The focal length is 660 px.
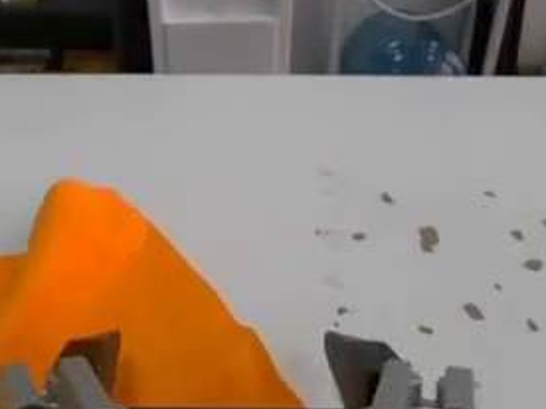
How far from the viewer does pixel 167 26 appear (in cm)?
133.6

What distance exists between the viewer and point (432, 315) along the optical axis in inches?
10.55

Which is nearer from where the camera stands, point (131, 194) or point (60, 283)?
point (60, 283)

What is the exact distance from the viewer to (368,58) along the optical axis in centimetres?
152.3

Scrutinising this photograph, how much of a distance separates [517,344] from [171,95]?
23.9cm

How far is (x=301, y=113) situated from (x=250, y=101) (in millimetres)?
33

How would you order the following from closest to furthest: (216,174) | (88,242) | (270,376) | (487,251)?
(270,376), (88,242), (487,251), (216,174)

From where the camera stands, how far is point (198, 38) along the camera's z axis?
1.36 metres

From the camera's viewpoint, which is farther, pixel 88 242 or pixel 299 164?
pixel 299 164

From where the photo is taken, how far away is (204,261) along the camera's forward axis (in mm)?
286

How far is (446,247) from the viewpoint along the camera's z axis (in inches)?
11.76

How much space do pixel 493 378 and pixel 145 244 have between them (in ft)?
0.48

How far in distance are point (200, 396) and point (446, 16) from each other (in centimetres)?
146.6

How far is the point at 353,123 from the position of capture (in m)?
0.38

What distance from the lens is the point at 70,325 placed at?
253 millimetres

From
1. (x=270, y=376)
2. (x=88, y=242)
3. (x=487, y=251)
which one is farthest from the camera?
(x=487, y=251)

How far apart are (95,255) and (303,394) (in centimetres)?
10.1

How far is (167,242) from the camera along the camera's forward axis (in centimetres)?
28.3

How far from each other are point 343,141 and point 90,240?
0.16 m

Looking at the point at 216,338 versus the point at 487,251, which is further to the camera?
the point at 487,251

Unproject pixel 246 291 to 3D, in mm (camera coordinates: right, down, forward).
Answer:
(-12, 36, 273)

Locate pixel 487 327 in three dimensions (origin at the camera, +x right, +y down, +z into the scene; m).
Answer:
(0.081, 0.047, 0.264)

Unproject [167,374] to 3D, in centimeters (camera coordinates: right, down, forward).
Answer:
(-4.0, 6.3, 23.9)
